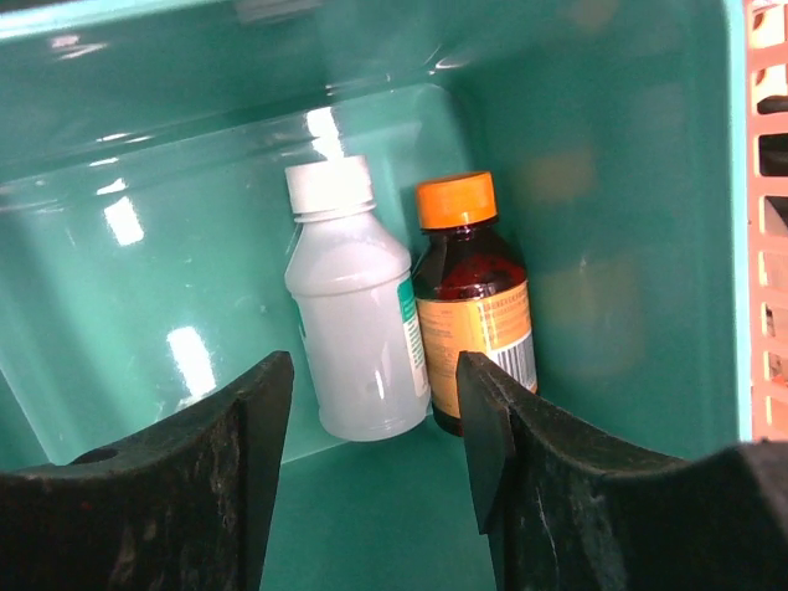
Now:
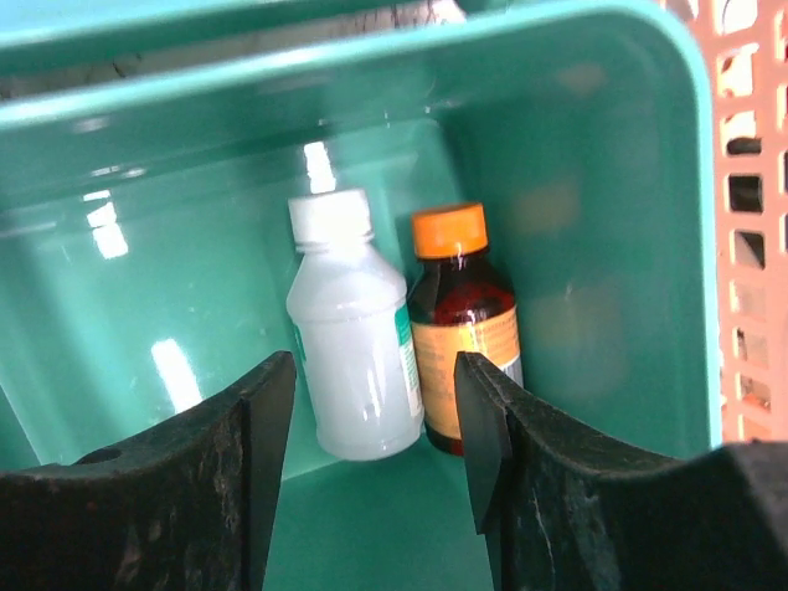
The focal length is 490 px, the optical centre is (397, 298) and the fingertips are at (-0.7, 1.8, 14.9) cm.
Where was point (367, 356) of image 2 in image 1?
[369, 332]
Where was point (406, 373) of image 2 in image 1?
[410, 350]
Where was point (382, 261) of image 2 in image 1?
[385, 232]
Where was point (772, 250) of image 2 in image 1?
out of view
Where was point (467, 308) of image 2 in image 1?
[474, 282]
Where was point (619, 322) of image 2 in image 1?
[638, 294]
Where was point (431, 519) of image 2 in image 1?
[436, 502]
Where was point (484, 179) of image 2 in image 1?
[492, 146]
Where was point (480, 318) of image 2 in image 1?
[489, 293]
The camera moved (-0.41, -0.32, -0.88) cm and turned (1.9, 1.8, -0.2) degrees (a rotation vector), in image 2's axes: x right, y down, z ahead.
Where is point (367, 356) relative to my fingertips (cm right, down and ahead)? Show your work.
In image 1: (369, 332)
Lens distortion: small
Without the rotation = (369, 332) rotated by (-1.9, -1.8, 0.2) degrees = (353, 348)
Shift in x = 353 - 367 = -14 px
Pixels from centre = 353 - 397 = -44 px
Depth = (focal length * move right - pixels from centre * move ahead) / shift = (490 * (-0.41) - (-44) * (-0.88)) / (-14) = (-200.9 - 38.72) / (-14) = -239.62 / (-14) = 17.1 cm
Right of the camera = (x - centre x) * depth / focal length = (367 - 397) * 17.1 / 490 = -1.0 cm
Down from the camera = (y - centre y) * depth / focal length = (356 - 298) * 17.1 / 490 = 2.0 cm
From the fingertips = (right, down, depth) - fingertips = (-1.0, 2.0, 17.1) - (-0.7, 1.8, 14.9) = (-0.3, 0.2, 2.2) cm
Would the fingertips close on that exact spot? maybe
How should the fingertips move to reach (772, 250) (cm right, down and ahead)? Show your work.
In image 1: out of view, so can't triangulate
Depth ≈ 16.8 cm
Right of the camera ≈ 13.1 cm
Down from the camera ≈ -1.7 cm
From the fingertips = (right, down, depth) - fingertips = (13.1, -1.7, 16.8) - (-0.7, 1.8, 14.9) = (13.8, -3.5, 1.9) cm
Would the fingertips close on that exact spot? no
